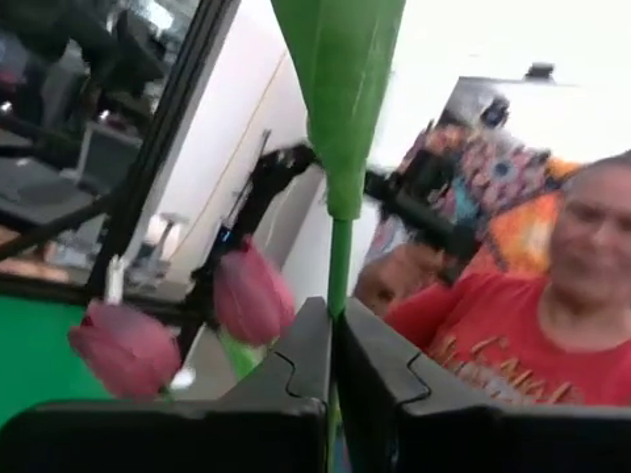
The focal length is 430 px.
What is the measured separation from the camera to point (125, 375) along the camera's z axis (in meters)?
0.17

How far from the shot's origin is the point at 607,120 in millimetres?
1953

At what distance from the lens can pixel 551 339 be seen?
2.089 ft

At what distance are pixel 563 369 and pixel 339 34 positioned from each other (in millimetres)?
667

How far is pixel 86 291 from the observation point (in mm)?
752

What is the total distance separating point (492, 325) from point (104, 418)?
73.3 centimetres

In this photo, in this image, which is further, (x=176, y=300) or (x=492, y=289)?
(x=176, y=300)

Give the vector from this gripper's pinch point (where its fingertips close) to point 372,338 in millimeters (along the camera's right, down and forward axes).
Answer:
(9, -1, -30)

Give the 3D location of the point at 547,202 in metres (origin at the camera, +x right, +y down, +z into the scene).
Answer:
(0.687, -0.099, 1.316)

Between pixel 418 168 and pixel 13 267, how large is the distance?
0.72 metres

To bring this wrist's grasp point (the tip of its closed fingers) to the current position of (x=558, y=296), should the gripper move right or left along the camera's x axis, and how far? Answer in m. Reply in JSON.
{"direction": "right", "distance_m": 0.344}

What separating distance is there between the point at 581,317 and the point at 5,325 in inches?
32.37

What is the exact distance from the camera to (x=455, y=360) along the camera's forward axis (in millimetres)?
705

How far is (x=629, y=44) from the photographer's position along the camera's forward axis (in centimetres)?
204.4

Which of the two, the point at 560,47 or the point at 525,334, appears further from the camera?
the point at 560,47

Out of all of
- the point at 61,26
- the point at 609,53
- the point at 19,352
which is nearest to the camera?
the point at 61,26

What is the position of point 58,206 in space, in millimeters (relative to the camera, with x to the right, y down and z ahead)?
(-683, -79, 1078)

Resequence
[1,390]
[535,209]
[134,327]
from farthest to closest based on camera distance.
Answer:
[535,209] > [1,390] > [134,327]

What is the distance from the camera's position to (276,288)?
0.620 ft

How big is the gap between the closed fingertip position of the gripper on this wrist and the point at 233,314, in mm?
79

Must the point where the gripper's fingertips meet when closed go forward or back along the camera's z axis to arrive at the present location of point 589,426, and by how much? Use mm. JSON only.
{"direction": "back", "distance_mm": 73}

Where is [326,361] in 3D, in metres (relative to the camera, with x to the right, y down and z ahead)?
(0.002, 0.020, 0.069)

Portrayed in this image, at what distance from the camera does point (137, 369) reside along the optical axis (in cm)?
17.3

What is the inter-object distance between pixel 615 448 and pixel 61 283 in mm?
870

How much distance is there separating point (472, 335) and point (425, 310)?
0.304 ft

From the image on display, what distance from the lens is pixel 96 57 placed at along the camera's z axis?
10.39 inches

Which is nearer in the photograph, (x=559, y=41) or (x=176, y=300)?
(x=176, y=300)
